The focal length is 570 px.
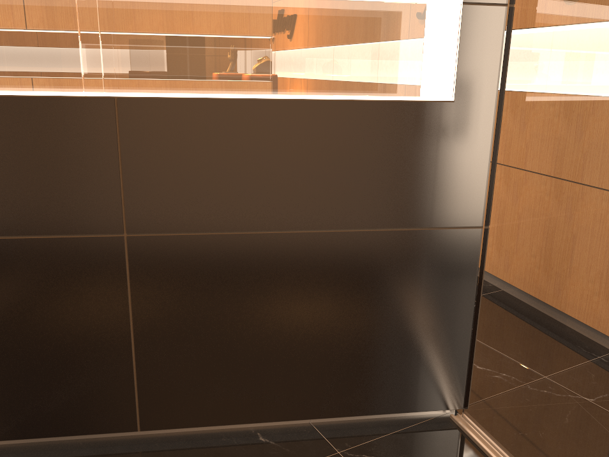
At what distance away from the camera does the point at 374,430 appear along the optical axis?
2548mm

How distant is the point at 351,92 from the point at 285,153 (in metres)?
0.34

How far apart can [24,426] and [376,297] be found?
1.56 meters

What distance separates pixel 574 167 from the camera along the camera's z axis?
1.90m

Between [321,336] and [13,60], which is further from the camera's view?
[321,336]

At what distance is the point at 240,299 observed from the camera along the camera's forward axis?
7.63 ft

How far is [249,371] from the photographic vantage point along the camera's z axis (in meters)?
2.42

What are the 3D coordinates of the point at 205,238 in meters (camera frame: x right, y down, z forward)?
(-0.39, 0.04, 2.23)

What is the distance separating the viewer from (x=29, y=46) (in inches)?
77.4

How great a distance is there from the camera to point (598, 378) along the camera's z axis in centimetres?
186

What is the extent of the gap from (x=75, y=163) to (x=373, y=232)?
1.18 metres

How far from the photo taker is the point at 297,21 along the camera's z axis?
81.5 inches

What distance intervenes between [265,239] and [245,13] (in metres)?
0.85

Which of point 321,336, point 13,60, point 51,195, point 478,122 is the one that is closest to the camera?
point 13,60

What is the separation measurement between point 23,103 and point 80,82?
21 cm

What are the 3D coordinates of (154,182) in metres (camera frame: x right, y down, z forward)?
(-0.57, -0.17, 2.15)

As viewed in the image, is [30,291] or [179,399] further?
[179,399]

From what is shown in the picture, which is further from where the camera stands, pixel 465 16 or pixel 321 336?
pixel 321 336

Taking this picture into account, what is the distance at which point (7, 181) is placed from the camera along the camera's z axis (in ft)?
6.79

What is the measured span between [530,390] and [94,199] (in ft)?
5.96

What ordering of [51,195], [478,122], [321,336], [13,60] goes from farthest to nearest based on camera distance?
[321,336] > [478,122] > [51,195] > [13,60]

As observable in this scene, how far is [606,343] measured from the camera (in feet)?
5.98

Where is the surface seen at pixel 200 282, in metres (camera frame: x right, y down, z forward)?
(-0.42, 0.22, 2.28)
